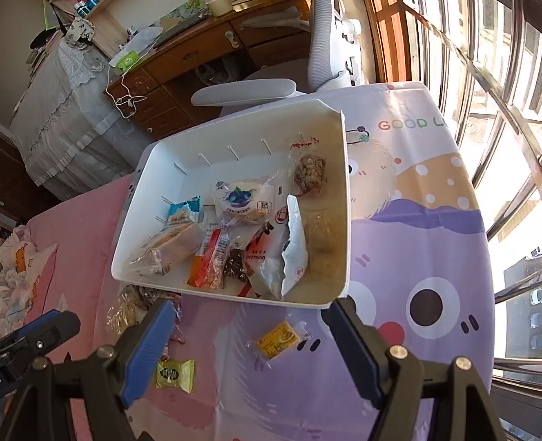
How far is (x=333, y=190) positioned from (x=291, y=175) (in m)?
0.075

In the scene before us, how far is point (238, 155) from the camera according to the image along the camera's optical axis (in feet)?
1.329

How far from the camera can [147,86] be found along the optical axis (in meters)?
1.053

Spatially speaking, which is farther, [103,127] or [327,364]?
[103,127]

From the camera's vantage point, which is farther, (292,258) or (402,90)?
(402,90)

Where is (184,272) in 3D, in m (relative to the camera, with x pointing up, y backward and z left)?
(-0.075, -0.343, 0.126)

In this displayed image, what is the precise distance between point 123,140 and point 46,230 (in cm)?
76.5

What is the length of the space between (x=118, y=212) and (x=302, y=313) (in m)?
0.729

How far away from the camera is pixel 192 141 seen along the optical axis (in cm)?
38.2

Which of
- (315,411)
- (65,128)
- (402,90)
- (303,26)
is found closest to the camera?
(315,411)

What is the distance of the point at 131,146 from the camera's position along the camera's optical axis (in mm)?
1394

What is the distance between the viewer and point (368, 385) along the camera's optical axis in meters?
0.063

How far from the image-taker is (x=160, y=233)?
12.46 inches

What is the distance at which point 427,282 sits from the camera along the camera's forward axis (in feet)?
0.760

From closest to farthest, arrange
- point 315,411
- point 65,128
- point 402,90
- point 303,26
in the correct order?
point 315,411 < point 402,90 < point 303,26 < point 65,128

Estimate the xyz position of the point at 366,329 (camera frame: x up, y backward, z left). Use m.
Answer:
(-0.041, -0.083, -0.037)

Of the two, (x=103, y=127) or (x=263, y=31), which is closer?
(x=263, y=31)

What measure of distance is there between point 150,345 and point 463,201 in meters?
0.345

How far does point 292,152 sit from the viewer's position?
34.9 centimetres

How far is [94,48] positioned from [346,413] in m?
1.888

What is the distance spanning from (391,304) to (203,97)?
519mm

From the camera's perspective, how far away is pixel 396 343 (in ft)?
0.714

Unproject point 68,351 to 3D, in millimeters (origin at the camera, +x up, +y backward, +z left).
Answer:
(-458, -573, 710)
